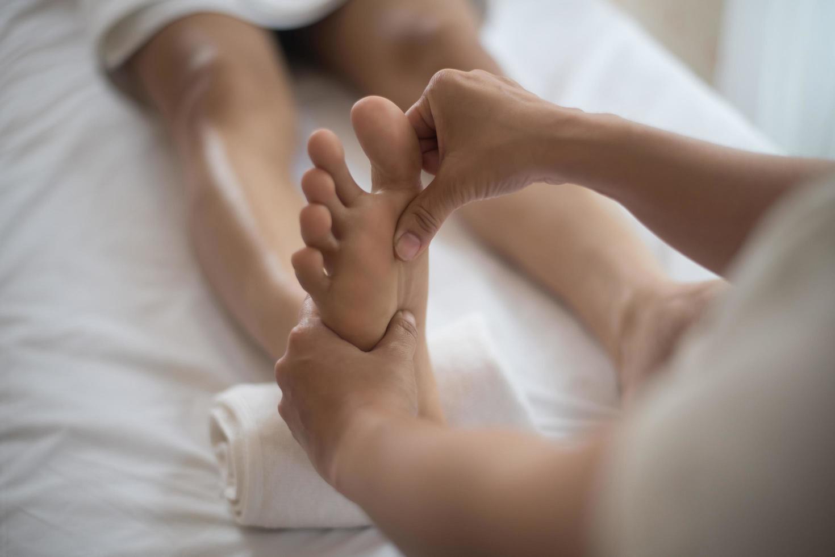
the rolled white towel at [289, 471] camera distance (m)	0.850
